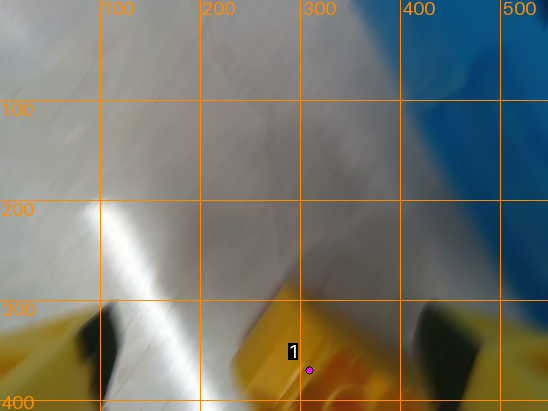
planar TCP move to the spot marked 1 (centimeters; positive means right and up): (+1.2, -1.8)
